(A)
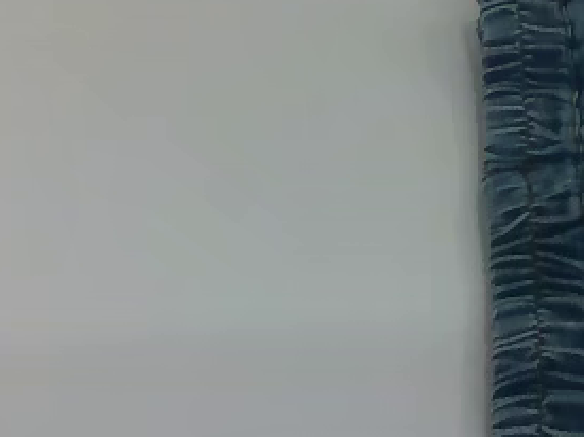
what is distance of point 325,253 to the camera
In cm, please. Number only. 53.7
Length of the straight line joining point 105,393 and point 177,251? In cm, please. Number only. 6.8
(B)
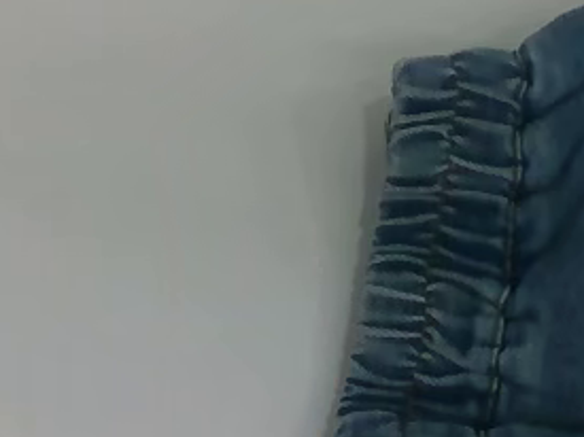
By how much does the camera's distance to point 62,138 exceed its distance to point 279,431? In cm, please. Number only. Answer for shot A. 8.1
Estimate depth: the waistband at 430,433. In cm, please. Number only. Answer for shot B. 34.5
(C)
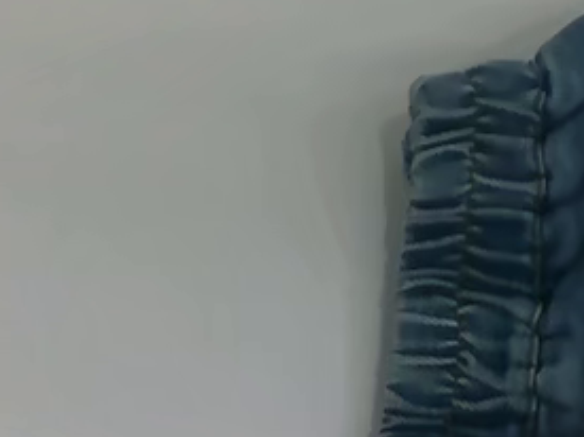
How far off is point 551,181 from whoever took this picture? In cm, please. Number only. 37.6
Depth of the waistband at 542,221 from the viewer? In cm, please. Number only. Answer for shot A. 50.9
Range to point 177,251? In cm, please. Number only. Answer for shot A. 53.9
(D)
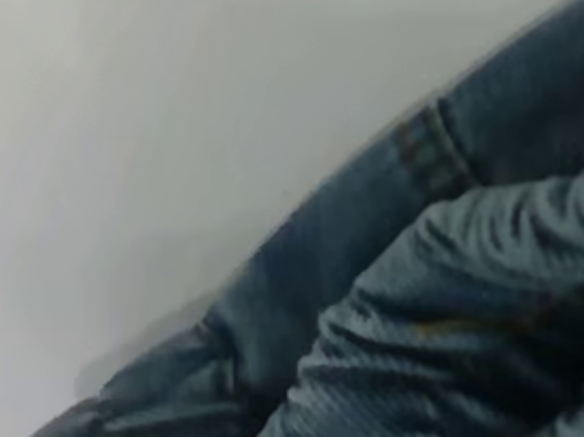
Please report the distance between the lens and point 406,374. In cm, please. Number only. 18.6
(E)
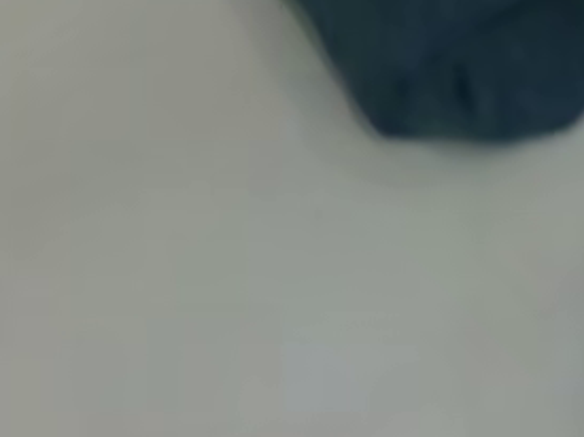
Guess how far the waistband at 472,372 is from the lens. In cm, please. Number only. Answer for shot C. 35.2
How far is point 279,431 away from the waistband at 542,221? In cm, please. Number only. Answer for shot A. 13.2
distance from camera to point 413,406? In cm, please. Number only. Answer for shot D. 18.7
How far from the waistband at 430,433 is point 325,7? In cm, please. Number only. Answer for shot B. 15.2
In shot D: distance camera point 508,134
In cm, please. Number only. 21.4
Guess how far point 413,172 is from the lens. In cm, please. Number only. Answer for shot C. 37.4
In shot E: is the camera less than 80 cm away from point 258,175 Yes
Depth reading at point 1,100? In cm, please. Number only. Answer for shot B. 39.6
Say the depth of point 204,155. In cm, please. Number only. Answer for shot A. 56.8
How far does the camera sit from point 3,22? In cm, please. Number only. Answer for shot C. 40.4
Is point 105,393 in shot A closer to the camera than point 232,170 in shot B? No
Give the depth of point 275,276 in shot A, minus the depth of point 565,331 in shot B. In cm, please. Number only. 16.9
